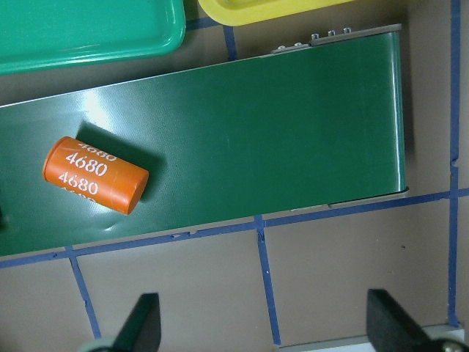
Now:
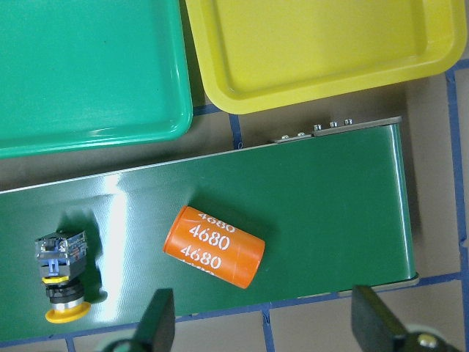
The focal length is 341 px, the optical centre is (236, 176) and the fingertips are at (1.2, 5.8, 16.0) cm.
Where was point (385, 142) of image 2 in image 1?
[383, 51]
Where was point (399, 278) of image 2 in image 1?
[389, 190]
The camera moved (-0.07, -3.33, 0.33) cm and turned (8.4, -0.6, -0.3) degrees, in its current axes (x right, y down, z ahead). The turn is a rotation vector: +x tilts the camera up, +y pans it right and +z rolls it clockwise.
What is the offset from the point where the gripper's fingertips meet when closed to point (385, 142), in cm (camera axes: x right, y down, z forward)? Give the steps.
In image 1: (383, 51)
Lens distortion: small
Corrected for the turn = (383, 51) rotated by (-8.4, 0.6, 0.3) degrees = (382, 106)
Parallax in y = 106 - 142 = -36 px
Pixels from centre = 106 - 176 = -70 px
Depth = (focal length * move down - pixels from centre * move ahead) / parallax = (341 * (-3.33) - (-70) * 0.33) / (-36) = (-1135.53 - (-23.1)) / (-36) = -1112.43 / (-36) = 30.9 cm
Right of the camera = (x - centre x) * depth / focal length = (385 - 236) * 30.9 / 341 = 13.5 cm
Down from the camera = (y - centre y) * depth / focal length = (142 - 176) * 30.9 / 341 = -3.1 cm
From the fingertips = (right, down, depth) - fingertips = (13.5, -3.1, 30.9) - (1.2, 5.8, 16.0) = (12.3, -8.9, 14.9) cm
Between the fingers? no
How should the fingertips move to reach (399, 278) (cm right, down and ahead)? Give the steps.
In image 1: (389, 190)
Lens distortion: small
Corrected for the turn = (389, 190) rotated by (-8.4, 0.6, 0.3) degrees = (396, 242)
Parallax in y = 242 - 278 = -36 px
Pixels from centre = 242 - 176 = 66 px
Depth = (focal length * move down - pixels from centre * move ahead) / parallax = (341 * (-3.33) - 66 * 0.33) / (-36) = (-1135.53 - 21.78) / (-36) = -1157.31 / (-36) = 32.1 cm
Right of the camera = (x - centre x) * depth / focal length = (399 - 236) * 32.1 / 341 = 15.3 cm
Down from the camera = (y - centre y) * depth / focal length = (278 - 176) * 32.1 / 341 = 9.6 cm
From the fingertips = (right, down, depth) - fingertips = (15.3, 9.6, 32.1) - (1.2, 5.8, 16.0) = (14.1, 3.8, 16.1) cm
Between the fingers? no
